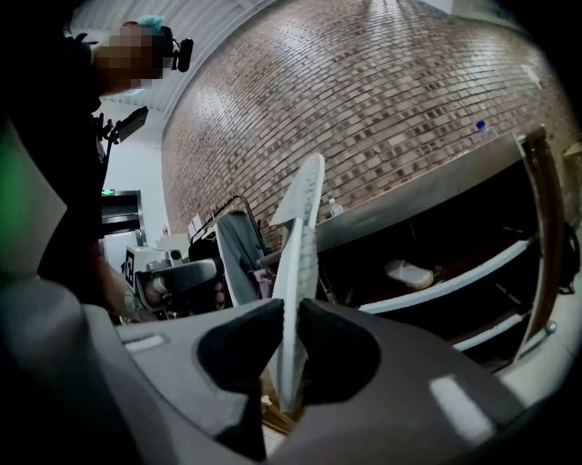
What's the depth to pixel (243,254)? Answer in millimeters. 754 millimeters.
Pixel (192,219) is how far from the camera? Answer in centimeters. 169.9 centimeters.
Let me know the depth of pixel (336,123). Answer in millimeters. 719 millimeters.
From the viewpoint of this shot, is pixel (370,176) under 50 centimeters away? No.
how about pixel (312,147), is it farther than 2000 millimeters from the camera No.
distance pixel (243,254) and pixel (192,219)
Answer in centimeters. 151.6 centimeters.
